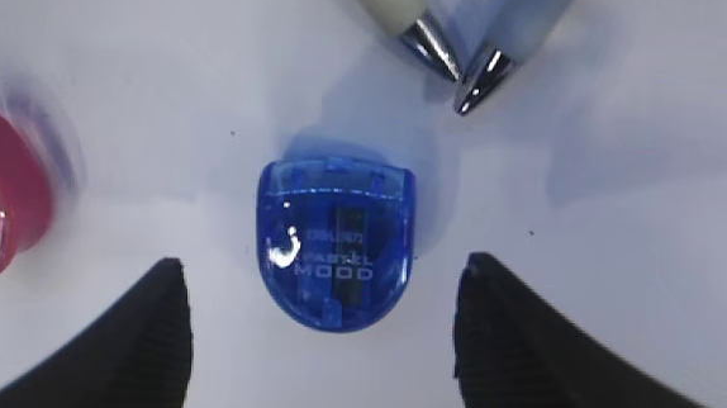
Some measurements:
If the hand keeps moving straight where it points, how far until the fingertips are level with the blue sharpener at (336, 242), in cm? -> 1.8
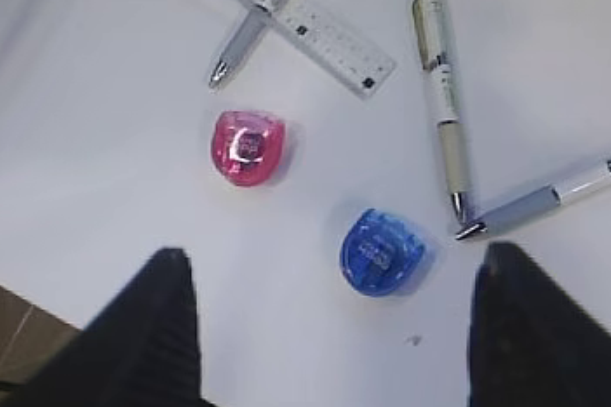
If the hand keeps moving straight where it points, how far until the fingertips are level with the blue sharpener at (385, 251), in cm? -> 25.7
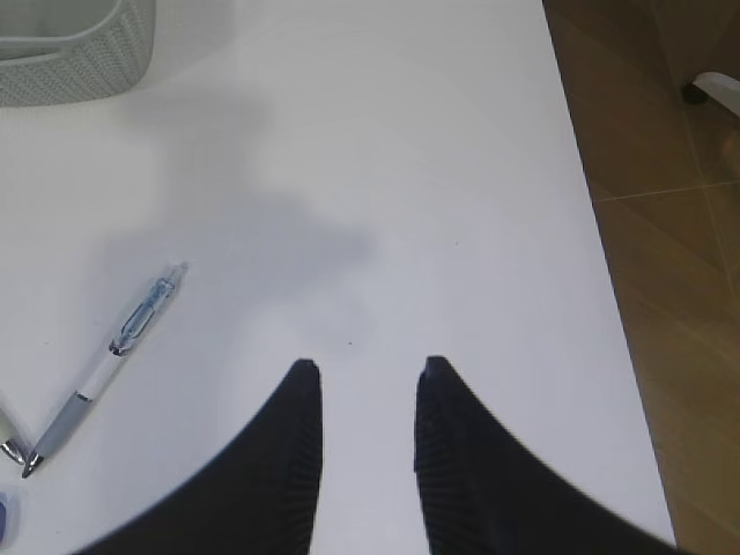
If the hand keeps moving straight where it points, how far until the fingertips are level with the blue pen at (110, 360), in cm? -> 19.7
